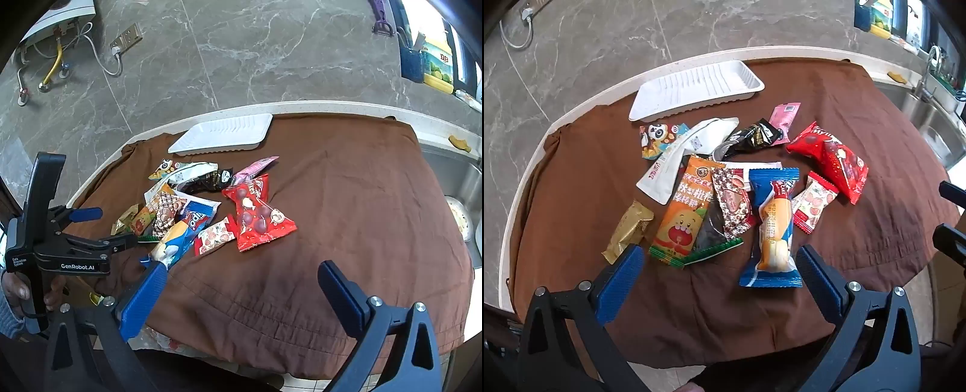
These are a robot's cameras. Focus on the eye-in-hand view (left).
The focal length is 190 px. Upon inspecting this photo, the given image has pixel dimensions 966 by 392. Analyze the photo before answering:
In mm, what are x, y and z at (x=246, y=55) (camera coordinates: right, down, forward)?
(15, -434, 391)

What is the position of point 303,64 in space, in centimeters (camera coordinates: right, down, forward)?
(17.4, -40.1, 37.6)

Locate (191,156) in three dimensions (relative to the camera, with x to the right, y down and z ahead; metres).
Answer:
(-0.131, -0.143, 0.466)

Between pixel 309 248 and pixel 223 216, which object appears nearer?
pixel 309 248

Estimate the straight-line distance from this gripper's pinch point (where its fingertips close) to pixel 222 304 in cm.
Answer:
9.6

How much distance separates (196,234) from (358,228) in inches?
9.00

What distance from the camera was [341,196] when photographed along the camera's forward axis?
259 mm

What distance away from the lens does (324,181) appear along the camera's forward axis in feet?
0.952

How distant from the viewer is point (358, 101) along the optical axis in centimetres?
40.7

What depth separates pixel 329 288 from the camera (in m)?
0.091

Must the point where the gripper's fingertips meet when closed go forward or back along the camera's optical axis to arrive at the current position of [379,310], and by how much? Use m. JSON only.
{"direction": "back", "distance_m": 0.072}

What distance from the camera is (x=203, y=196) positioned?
1.135 feet

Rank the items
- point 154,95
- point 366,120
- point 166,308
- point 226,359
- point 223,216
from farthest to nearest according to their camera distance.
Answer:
1. point 154,95
2. point 366,120
3. point 223,216
4. point 166,308
5. point 226,359

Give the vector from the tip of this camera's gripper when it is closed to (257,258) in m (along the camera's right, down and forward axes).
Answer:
(0.019, 0.023, 0.093)

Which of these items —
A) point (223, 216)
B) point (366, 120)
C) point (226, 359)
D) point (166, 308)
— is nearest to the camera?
point (226, 359)

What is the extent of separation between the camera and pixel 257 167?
330 millimetres

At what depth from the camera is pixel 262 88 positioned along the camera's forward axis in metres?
0.464

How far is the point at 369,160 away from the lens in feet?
0.983

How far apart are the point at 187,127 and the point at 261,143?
32.8 centimetres

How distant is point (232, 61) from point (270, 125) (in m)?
0.232

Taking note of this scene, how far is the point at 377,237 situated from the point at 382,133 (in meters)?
0.339

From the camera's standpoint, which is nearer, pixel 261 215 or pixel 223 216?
pixel 261 215

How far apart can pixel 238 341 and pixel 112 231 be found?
1.063 ft

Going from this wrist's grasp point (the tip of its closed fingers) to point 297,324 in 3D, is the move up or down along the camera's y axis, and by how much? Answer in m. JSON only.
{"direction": "down", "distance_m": 0.081}

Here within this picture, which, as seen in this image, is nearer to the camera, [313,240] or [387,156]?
[313,240]

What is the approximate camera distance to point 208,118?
566 mm

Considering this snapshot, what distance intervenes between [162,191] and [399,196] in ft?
1.354
